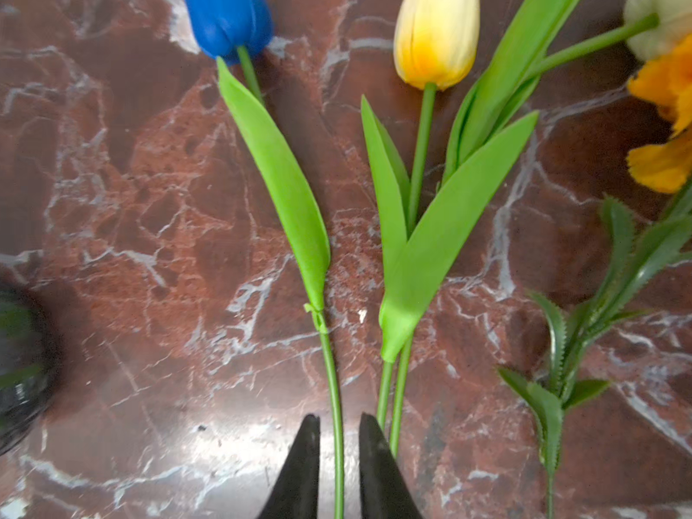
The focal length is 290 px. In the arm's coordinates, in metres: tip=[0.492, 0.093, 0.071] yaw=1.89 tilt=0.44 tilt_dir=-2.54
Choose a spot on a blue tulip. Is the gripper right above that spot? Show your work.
Blue tulip: at (229, 23)
Where the gripper would land: (348, 356)
Offset right in the image ≈ -0.048 m
Offset up in the image ≈ 0.144 m
Image right, in the arm's axes = (cos(yaw), sin(yaw)) = (cos(1.89), sin(1.89)) = (-0.314, 0.949)
Image up, in the arm's axes = (-sin(yaw), cos(yaw)) = (-0.949, -0.314)
Move = offset right * image right + offset up * image up = -0.048 * (-0.314, 0.949) + 0.144 * (-0.949, -0.314) = (-0.122, -0.091) m
Target = tip + move = (0.492, 0.093) + (-0.122, -0.091) = (0.370, 0.002) m
Length of the move = sqrt((-0.122)^2 + (-0.091)^2) = 0.152 m
Lined up (within 0.02 m)? 0.152 >= 0.02, so no
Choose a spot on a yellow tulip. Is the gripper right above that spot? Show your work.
Yellow tulip: at (437, 24)
Where the gripper would land: (348, 356)
Offset right in the image ≈ 0.038 m
Offset up in the image ≈ 0.134 m
Image right, in the arm's axes = (cos(yaw), sin(yaw)) = (cos(1.89), sin(1.89)) = (-0.314, 0.949)
Image up, in the arm's axes = (-sin(yaw), cos(yaw)) = (-0.949, -0.314)
Move = offset right * image right + offset up * image up = 0.038 * (-0.314, 0.949) + 0.134 * (-0.949, -0.314) = (-0.139, -0.006) m
Target = tip + move = (0.492, 0.093) + (-0.139, -0.006) = (0.353, 0.087) m
Length of the move = sqrt((-0.139)^2 + (-0.006)^2) = 0.139 m
Lined up (within 0.02 m)? 0.139 >= 0.02, so no
